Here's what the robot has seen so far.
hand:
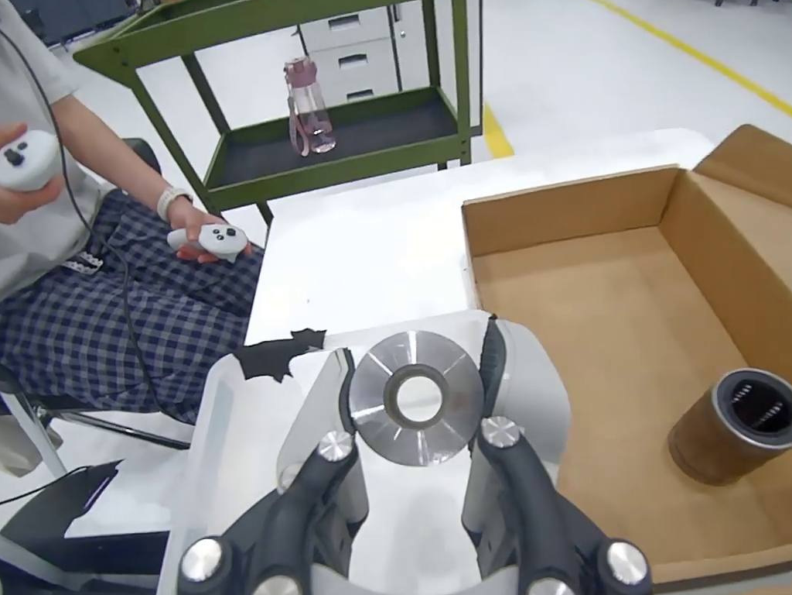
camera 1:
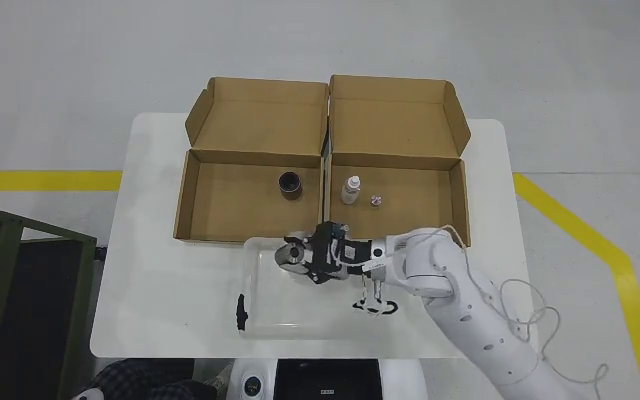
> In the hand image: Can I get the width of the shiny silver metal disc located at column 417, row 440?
3.7 cm
